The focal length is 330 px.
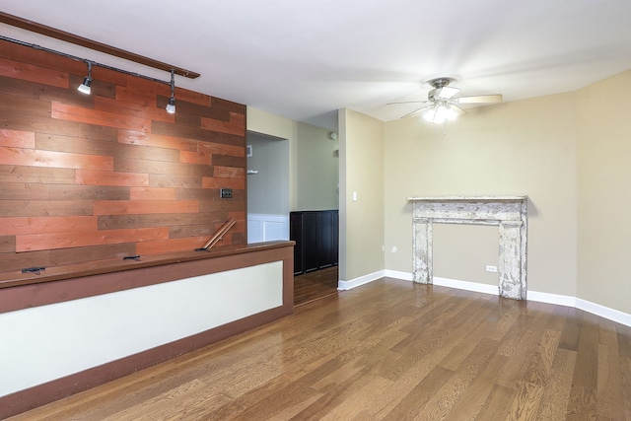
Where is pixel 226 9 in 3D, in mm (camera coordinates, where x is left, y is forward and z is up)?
(608, 2227, 1371)

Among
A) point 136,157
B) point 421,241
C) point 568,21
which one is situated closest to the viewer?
point 568,21

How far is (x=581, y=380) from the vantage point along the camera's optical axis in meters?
2.27

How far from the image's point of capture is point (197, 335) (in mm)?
2750

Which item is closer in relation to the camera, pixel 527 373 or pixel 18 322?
pixel 18 322

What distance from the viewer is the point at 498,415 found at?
6.24 feet

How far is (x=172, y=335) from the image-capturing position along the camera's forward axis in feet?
8.50

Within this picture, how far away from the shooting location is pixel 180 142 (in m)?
3.80

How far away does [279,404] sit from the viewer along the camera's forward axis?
6.57 ft

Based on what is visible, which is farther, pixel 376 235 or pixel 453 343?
pixel 376 235

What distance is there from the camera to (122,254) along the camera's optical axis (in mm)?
3328

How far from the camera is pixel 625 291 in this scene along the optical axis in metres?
3.30

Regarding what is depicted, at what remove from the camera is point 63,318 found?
2070 millimetres

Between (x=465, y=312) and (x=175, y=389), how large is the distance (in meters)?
3.02

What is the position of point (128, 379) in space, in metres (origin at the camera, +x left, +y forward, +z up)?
(1.31, 2.29, -1.18)

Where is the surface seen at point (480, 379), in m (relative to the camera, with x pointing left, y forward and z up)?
(-1.16, 2.30, -1.19)

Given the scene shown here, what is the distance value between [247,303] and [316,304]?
1.10 m

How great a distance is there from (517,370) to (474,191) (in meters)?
2.67

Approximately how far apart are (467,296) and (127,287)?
3895 millimetres

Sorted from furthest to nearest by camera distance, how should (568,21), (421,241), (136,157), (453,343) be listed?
1. (421,241)
2. (136,157)
3. (453,343)
4. (568,21)

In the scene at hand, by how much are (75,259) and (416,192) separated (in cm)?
437

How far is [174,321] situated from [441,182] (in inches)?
155

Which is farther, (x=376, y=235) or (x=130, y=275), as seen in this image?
(x=376, y=235)
